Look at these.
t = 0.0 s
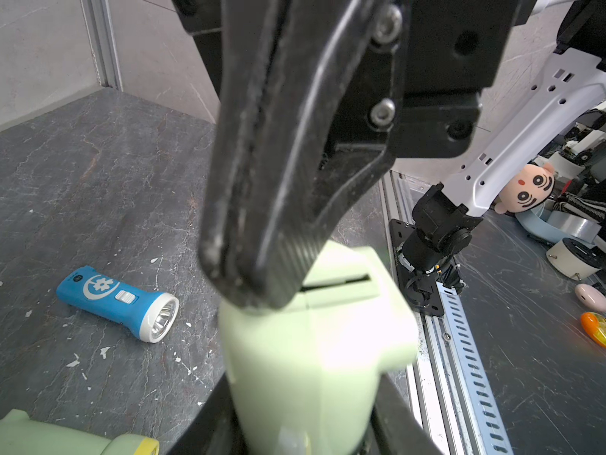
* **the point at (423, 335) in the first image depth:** 15 inches
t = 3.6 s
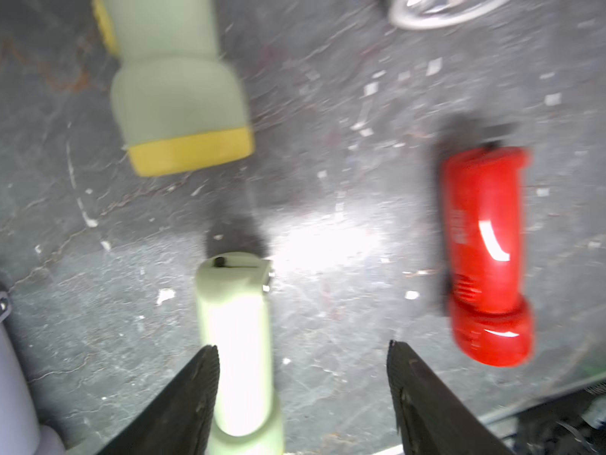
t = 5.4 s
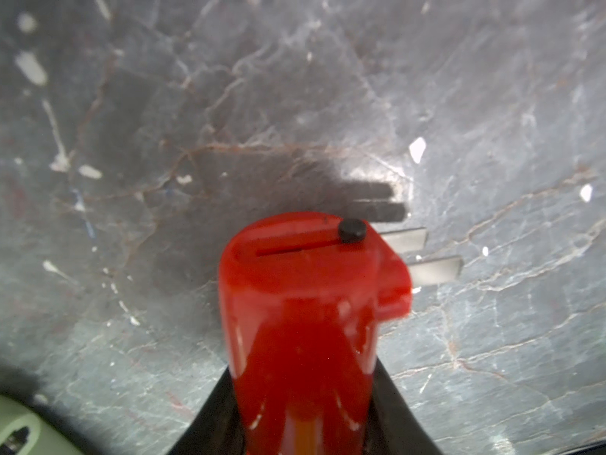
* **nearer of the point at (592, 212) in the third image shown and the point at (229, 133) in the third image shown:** The point at (229, 133) in the third image shown
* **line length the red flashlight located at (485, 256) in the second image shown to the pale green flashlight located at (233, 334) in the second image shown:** 5 inches
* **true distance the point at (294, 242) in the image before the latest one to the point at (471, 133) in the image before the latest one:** 5 inches
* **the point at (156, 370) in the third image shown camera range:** 4 inches
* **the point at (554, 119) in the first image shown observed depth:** 11 inches
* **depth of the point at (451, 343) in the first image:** 15 inches
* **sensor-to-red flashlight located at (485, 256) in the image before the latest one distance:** 5 inches
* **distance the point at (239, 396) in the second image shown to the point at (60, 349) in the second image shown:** 4 inches
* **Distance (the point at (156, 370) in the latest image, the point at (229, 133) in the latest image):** 3 inches
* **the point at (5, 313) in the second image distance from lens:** 5 inches
